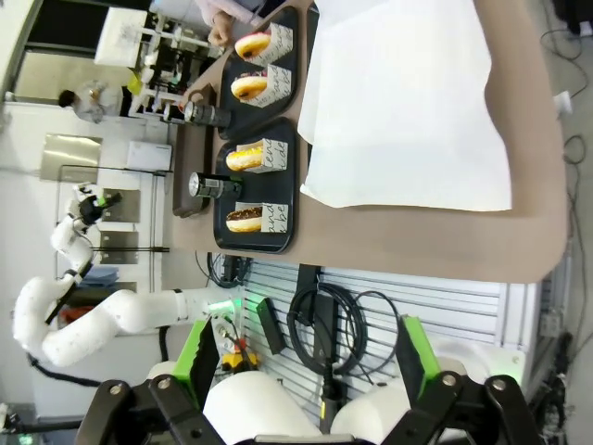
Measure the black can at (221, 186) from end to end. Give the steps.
Actual span ~ 12.2 cm
Endpoints: (188, 184), (241, 188)
Span in the image = sqrt((241 - 188)**2 + (188 - 184)**2) = 53 px
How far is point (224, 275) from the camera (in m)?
1.065
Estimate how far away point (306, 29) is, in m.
0.598
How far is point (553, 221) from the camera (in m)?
0.275
